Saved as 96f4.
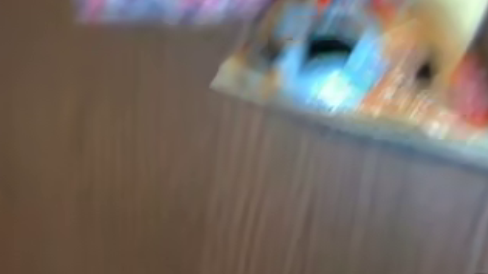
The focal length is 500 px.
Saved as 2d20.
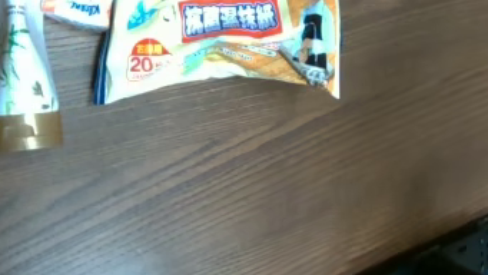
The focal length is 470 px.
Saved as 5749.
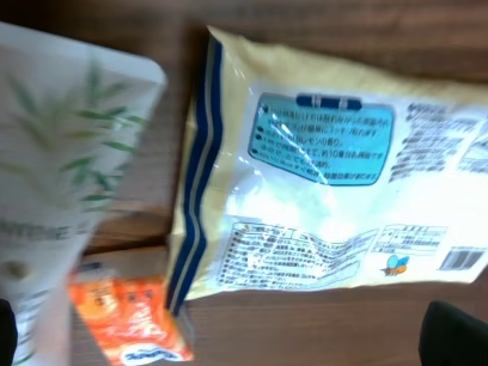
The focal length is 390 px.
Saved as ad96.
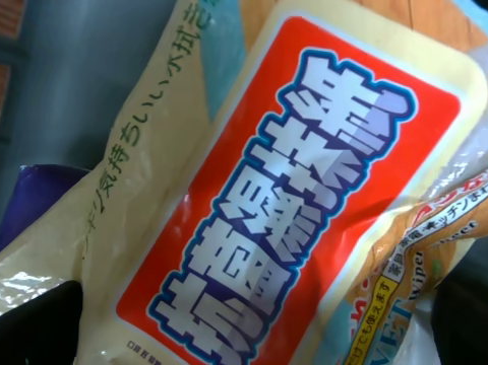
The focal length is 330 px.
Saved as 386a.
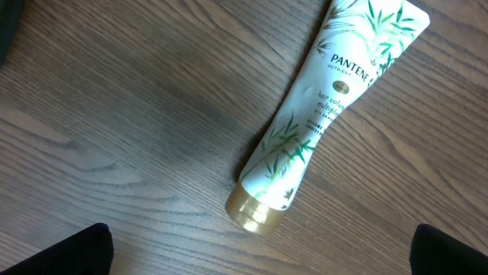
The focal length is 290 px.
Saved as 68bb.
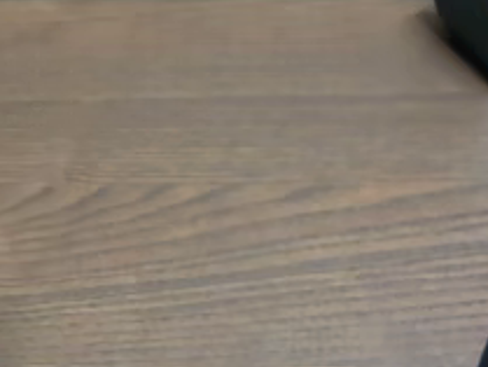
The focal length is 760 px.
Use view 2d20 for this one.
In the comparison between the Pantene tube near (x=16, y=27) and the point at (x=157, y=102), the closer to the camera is the Pantene tube near (x=16, y=27).
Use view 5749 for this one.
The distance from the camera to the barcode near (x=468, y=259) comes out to 24 centimeters.
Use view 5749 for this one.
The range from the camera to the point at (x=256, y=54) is 14 centimeters.
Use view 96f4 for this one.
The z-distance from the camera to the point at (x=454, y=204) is 28 centimeters.
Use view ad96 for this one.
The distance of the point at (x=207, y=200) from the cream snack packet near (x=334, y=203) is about 3 centimeters.
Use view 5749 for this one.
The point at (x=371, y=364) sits 35 centimeters from the camera.
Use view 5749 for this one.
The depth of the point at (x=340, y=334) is 31 centimeters.
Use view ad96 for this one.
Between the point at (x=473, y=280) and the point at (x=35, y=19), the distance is 20 centimeters.
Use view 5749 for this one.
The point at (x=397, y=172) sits 18 centimeters from the camera.
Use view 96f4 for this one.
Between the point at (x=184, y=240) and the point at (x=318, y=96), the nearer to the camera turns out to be the point at (x=318, y=96).
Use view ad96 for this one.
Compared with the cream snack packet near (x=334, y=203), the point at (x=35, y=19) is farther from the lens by 6 centimeters.
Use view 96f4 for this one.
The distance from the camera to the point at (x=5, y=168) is 43 centimeters.
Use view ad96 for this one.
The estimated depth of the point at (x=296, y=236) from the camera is 7 centimeters.
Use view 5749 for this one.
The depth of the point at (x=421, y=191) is 19 centimeters.
